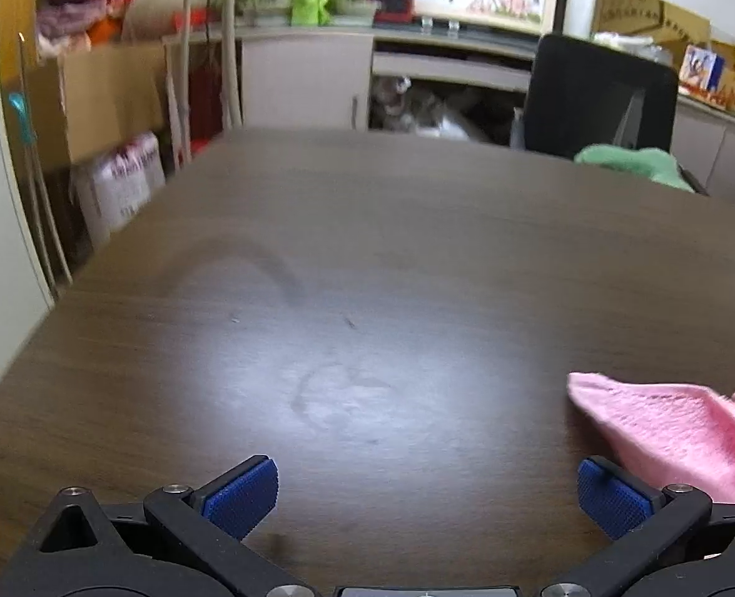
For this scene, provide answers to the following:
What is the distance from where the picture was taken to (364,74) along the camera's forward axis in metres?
1.342

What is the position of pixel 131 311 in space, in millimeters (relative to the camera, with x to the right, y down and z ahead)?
(-136, 4, 242)

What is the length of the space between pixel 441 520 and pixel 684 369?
0.175 metres

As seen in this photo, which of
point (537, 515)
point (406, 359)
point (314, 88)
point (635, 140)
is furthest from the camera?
point (314, 88)

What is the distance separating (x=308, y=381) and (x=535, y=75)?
1.225 metres

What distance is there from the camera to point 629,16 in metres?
1.522

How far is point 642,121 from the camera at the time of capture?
3.645 ft

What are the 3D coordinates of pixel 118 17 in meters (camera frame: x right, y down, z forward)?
(-1.045, -1.154, 1.434)

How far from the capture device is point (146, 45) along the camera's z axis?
128.8cm

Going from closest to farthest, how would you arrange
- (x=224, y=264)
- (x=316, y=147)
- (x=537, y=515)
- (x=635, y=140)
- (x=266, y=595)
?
(x=266, y=595)
(x=537, y=515)
(x=224, y=264)
(x=316, y=147)
(x=635, y=140)

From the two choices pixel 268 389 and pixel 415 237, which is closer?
pixel 268 389

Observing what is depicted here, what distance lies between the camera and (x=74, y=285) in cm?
26.2

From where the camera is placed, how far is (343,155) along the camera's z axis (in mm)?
442

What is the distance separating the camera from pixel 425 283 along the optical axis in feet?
0.891

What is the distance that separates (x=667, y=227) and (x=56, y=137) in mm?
1421

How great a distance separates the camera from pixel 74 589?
49 millimetres

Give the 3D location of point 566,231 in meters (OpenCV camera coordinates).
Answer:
(0.157, -0.056, 0.345)

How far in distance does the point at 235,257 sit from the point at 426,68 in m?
1.295

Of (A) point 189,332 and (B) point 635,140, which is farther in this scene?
(B) point 635,140

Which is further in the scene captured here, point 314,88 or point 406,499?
point 314,88

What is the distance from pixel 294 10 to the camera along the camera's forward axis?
1.286 meters

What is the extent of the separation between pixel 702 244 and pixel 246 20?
155.4 centimetres

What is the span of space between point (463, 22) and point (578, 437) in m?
1.915
